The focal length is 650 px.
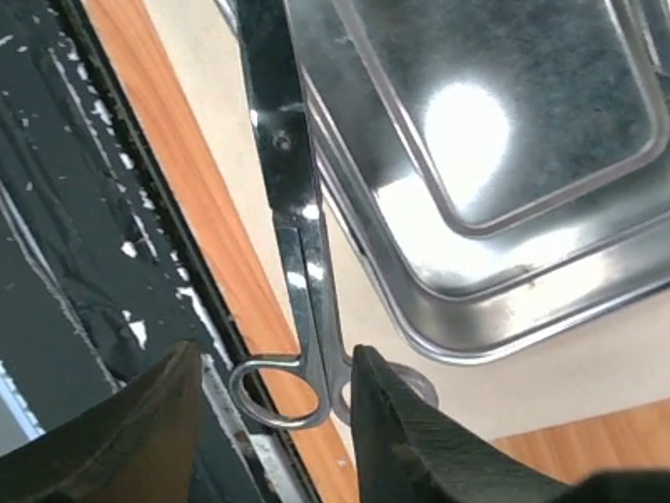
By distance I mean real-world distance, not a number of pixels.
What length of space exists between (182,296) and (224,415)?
6.9 centimetres

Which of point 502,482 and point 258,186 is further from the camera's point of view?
point 258,186

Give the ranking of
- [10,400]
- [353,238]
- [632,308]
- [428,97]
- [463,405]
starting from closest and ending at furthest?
[353,238]
[428,97]
[632,308]
[463,405]
[10,400]

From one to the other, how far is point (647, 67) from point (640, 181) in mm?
45

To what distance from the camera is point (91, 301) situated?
315mm

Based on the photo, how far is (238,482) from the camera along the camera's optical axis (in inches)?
13.70

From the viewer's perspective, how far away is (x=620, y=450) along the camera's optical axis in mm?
320

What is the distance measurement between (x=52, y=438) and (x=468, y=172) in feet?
0.72

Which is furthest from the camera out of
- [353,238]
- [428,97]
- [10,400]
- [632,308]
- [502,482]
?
[10,400]

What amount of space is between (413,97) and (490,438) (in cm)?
16.9

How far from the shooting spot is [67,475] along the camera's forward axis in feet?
0.24

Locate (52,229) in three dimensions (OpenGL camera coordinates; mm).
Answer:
(-135, 10, -303)

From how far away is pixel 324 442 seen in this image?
1.088 feet

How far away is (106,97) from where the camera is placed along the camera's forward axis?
0.28 metres

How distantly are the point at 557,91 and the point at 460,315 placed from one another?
10.0cm

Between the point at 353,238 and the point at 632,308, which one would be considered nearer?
the point at 353,238

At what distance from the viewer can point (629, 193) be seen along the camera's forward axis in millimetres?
274

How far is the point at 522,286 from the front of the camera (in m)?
0.29

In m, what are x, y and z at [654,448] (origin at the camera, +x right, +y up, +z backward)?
(0.155, -0.096, -0.318)

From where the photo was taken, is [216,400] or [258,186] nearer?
[258,186]

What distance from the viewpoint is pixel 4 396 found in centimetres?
33.7

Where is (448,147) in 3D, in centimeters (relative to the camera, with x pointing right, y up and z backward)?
(4.7, 4.3, -27.3)

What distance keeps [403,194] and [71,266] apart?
0.533 ft
